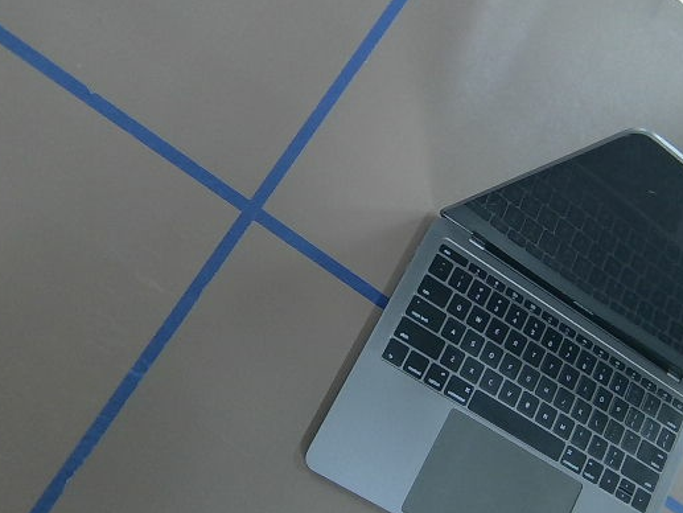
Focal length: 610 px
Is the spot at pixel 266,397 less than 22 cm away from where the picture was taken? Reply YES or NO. NO
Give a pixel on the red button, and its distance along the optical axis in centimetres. No red button in view, so I can't say.
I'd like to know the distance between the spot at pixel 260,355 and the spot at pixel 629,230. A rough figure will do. 26 cm
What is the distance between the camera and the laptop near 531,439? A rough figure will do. 49 cm
